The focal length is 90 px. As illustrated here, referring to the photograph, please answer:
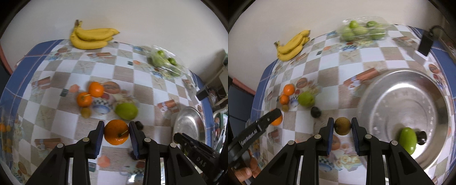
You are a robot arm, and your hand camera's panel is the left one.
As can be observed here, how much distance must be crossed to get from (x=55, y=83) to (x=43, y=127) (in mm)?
137

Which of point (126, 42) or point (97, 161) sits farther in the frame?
point (126, 42)

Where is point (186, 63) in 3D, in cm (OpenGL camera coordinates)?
(45.8, 23.4, -38.8)

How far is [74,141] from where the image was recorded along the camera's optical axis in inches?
6.67

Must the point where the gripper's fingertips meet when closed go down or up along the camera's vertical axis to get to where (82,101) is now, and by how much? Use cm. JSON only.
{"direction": "up", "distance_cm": 3.1}

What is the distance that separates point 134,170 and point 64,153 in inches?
7.31

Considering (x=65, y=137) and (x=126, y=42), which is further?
(x=126, y=42)

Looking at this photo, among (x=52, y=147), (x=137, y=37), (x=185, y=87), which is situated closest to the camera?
(x=52, y=147)

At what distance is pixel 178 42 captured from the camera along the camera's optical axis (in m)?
0.30

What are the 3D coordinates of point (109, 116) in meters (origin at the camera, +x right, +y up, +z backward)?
(-0.014, -0.041, -0.211)

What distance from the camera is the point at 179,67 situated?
319 millimetres

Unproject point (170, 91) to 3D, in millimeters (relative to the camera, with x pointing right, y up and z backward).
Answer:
(208, 35, -283)

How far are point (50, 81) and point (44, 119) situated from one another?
4.86 inches

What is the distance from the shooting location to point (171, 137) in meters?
0.21

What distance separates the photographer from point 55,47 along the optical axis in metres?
0.30

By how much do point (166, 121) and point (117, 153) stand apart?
0.17 meters

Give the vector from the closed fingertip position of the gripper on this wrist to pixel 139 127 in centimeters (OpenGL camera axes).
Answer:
(5.4, -2.8, -6.0)

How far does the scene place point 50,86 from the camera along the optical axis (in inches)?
8.43

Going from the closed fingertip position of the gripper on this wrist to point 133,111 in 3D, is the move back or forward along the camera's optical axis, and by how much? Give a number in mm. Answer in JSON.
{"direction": "forward", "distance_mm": 61}

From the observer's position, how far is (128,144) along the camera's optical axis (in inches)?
7.38

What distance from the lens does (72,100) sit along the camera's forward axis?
0.691ft

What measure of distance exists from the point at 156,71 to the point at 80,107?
306 millimetres

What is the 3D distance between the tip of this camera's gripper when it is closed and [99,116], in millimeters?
86

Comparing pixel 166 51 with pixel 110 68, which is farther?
pixel 166 51

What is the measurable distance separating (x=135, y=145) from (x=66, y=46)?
0.45 metres

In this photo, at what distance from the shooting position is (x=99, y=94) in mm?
208

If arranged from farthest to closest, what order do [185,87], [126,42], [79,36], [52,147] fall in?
[126,42]
[185,87]
[79,36]
[52,147]
